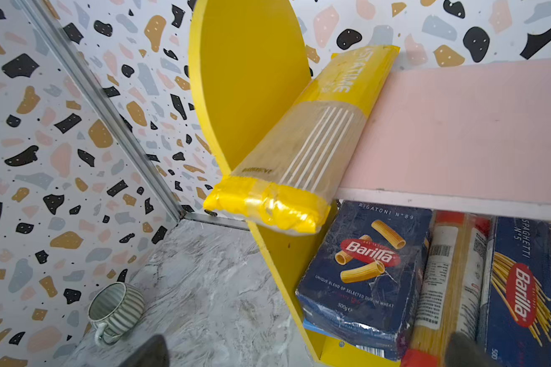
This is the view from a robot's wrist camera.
To line up with the red bag at <447, 286>, does the gripper go right or left?
right
Horizontal direction for moving the narrow spaghetti box at <521, 300> to the wide Barilla box at <369, 270>? (left/right)
left
So if the arm pushes the gripper 0.3 metres forward, do the fingertips end up past the red bag at <447, 286> or not? Answer yes or no.
yes
Picture the gripper moving 0.081 metres forward the way it points: would its fingertips end up past the narrow spaghetti box at <521, 300>? Answer yes or no.
no
